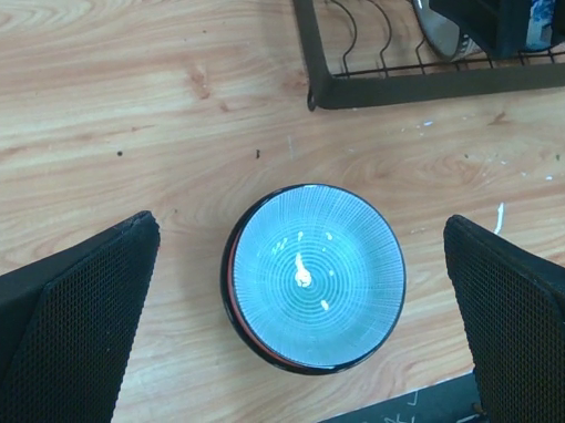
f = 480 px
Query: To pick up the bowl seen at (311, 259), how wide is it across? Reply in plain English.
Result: Looks like 4.6 inches.
